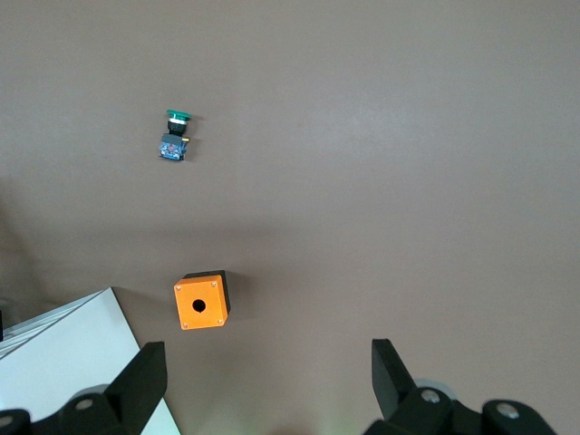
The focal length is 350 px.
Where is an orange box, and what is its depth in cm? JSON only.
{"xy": [202, 298], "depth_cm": 56.8}
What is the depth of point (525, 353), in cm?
64.1
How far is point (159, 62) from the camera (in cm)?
57.5
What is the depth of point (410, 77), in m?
0.572
